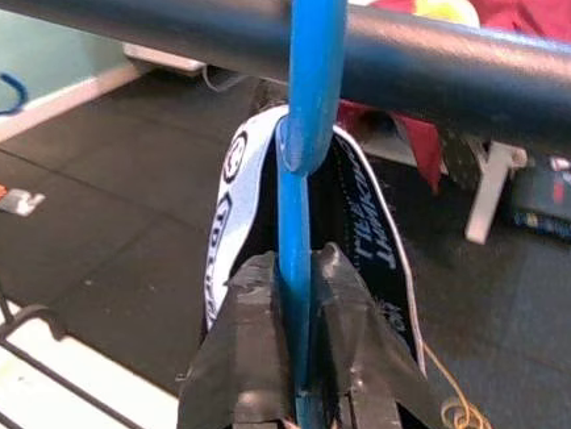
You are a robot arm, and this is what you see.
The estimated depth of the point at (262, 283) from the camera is 8.4 centimeters.
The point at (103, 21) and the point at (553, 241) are 146.6 centimeters apart.
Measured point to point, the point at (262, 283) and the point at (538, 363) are 118.9 centimeters apart.
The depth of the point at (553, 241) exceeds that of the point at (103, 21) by 126.7 centimeters.
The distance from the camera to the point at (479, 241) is 140.9 centimeters.
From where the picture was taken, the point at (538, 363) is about 111.9 centimeters away.
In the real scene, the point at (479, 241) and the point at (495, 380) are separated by 42.3 centimeters, point to point.
